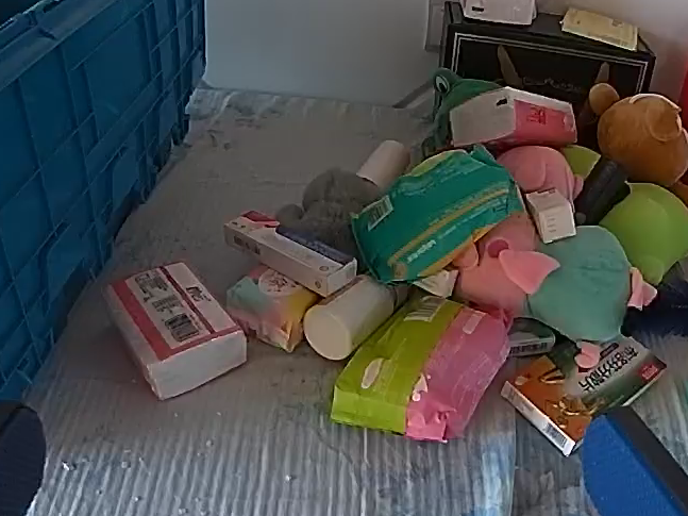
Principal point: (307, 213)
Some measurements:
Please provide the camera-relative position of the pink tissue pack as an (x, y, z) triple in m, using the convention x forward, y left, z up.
(0.522, 0.109, -0.091)
